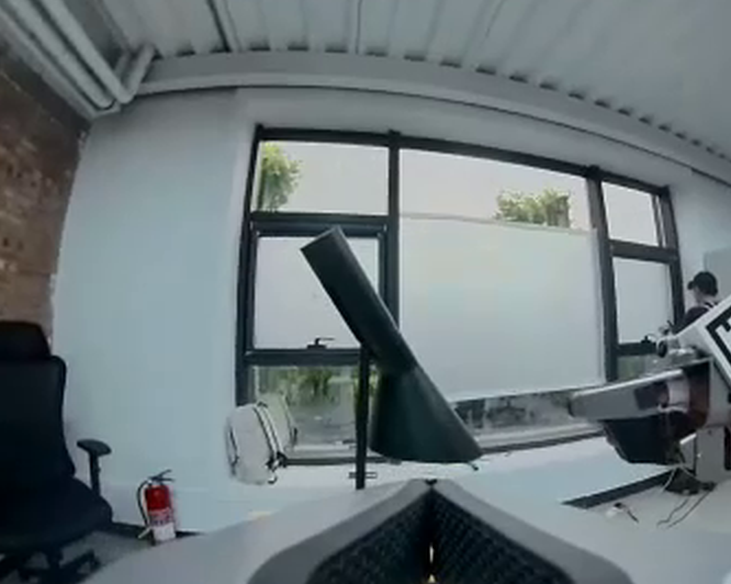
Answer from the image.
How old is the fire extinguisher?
I can't tell its age from the photo.

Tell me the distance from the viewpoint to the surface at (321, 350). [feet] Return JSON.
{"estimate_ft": 6.5}

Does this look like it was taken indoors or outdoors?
It was taken indoors.

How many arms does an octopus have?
An octopus has eight arms.

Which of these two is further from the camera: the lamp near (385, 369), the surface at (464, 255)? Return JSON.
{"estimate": "surface at (464, 255)"}

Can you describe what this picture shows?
A dark lamp stands in front of a wide black-framed window in a pale-walled room, with an office chair and a red fire extinguisher on the left, and a person in a cap and some white and dark equipment on the right.

